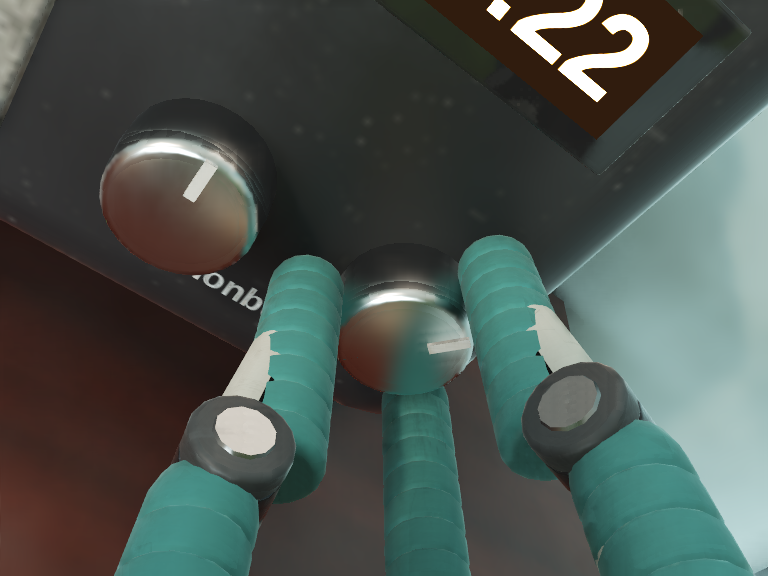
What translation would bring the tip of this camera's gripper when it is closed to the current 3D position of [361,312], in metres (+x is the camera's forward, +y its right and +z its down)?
(-0.002, -0.008, -0.008)

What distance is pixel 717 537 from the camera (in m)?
0.07

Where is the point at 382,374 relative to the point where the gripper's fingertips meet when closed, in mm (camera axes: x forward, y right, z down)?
(7, -5, 4)

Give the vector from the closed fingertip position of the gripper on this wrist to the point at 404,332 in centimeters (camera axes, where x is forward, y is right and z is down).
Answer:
(0.0, -0.1, -0.4)

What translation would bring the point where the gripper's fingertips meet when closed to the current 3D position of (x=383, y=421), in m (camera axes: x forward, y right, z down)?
(0.012, -0.004, 0.014)

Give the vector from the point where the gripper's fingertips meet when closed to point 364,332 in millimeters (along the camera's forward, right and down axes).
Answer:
(1, -8, -4)

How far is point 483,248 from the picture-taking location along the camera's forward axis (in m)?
0.13

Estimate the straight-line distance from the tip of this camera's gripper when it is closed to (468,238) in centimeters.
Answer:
2.6

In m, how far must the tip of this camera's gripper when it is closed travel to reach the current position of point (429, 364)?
0.007

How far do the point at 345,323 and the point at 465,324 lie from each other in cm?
2.2

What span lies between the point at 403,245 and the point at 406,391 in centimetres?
2.9

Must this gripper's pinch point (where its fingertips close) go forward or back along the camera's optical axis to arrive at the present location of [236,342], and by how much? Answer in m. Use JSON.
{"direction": "forward", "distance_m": 0.030}

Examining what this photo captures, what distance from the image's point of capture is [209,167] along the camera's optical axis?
4.31 inches

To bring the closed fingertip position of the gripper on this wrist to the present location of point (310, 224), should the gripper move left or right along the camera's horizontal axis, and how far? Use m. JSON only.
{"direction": "left", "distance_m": 0.018}

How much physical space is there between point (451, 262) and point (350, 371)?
2.8 cm

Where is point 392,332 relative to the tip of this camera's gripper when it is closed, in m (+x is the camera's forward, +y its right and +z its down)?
(0.000, -0.003, -0.004)

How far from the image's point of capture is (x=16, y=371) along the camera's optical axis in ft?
0.48

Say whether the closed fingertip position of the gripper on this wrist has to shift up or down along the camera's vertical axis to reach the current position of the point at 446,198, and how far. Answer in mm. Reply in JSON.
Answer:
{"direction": "up", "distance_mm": 29}

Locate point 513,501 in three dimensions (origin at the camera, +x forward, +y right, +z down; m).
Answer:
(0.220, 0.040, 0.066)

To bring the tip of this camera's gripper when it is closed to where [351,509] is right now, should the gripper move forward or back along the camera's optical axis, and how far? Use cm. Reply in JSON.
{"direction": "forward", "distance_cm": 4.8}
